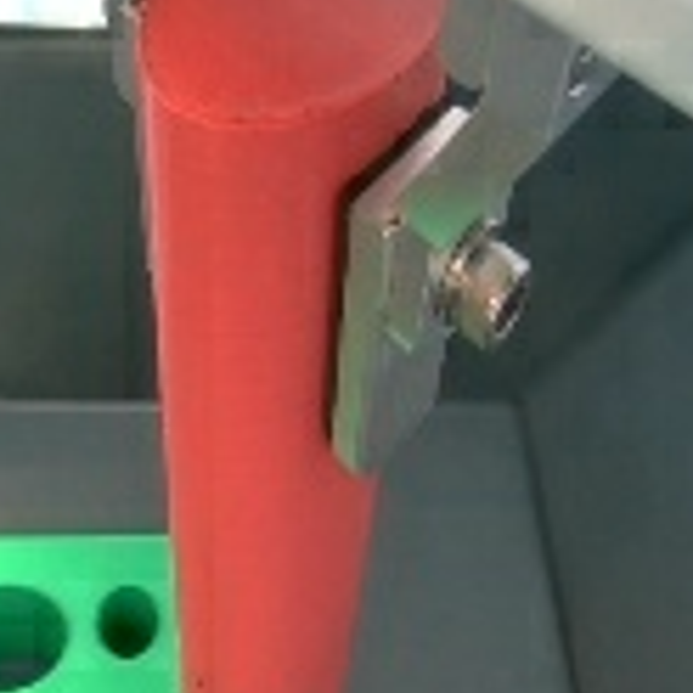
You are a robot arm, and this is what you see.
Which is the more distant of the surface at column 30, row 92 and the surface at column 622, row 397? Looks like the surface at column 622, row 397.
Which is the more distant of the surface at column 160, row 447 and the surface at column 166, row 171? Looks like the surface at column 160, row 447.
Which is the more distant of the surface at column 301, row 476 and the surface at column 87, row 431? Looks like the surface at column 87, row 431.
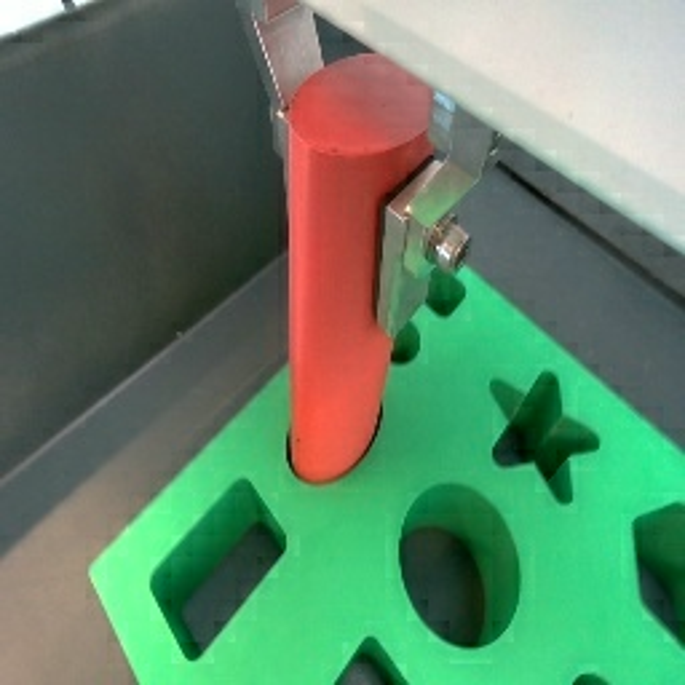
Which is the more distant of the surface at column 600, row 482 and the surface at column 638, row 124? Looks like the surface at column 600, row 482.
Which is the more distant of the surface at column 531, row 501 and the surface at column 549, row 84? Looks like the surface at column 531, row 501.
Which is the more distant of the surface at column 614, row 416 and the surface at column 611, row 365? Looks like the surface at column 611, row 365.
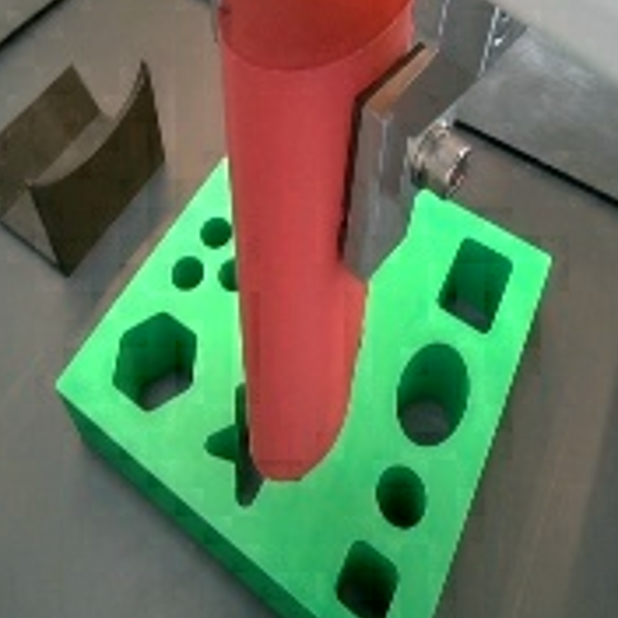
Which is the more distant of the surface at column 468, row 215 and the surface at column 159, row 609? Looks like the surface at column 468, row 215.
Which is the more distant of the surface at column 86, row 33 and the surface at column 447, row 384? Looks like the surface at column 86, row 33.
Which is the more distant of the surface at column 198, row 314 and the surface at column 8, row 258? Looks like the surface at column 8, row 258.
